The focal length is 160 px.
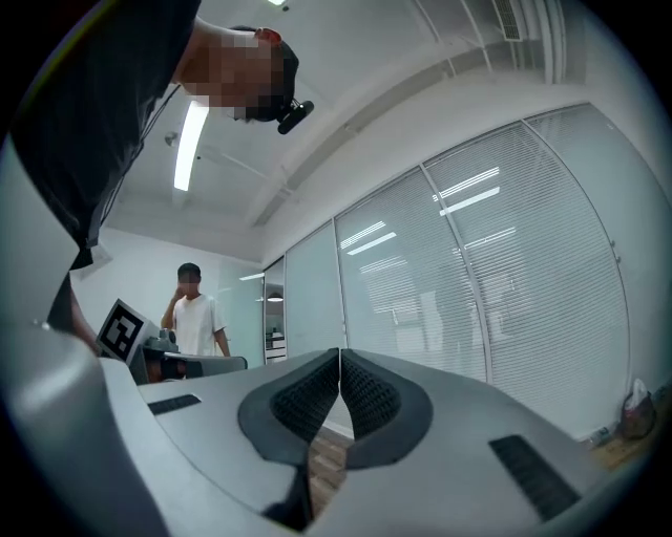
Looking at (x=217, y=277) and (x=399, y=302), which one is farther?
(x=217, y=277)

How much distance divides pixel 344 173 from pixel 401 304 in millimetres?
1642

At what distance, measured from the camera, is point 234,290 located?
2.405 metres

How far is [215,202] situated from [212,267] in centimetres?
125.3

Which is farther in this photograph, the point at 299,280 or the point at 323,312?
the point at 299,280

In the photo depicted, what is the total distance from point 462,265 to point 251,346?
9.647ft

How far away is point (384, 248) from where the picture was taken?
1.266 metres

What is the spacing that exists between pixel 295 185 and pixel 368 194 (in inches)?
62.34

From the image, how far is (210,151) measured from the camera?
157.8cm

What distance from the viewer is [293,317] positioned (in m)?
1.891

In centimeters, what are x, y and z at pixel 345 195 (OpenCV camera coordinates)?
(7.2, -83.7, 168.1)

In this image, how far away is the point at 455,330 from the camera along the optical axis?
0.822 meters

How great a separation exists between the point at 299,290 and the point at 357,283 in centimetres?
84.6

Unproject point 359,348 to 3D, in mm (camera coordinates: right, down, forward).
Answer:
(167, 657, 1235)

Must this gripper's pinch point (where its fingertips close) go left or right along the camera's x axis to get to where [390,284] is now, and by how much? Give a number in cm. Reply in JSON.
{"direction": "right", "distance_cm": 39.3}

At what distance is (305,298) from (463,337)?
155.2 cm

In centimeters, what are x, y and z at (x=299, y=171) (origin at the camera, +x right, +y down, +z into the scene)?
(-62.8, -155.7, 222.7)

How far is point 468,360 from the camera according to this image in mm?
725

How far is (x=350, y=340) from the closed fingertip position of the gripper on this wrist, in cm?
133.1

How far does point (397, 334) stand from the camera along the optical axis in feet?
3.497

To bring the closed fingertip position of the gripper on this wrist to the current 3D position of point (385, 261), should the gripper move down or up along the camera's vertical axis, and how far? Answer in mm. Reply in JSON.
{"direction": "up", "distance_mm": 119}

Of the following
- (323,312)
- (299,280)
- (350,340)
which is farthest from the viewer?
(299,280)

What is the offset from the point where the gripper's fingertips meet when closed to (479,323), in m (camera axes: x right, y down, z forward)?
(0.836, 0.266, 0.628)

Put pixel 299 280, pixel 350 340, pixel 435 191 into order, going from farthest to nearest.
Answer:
1. pixel 299 280
2. pixel 350 340
3. pixel 435 191

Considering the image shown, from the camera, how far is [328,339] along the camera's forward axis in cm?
146.0

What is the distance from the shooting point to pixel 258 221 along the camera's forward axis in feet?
10.038

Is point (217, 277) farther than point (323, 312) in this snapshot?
Yes
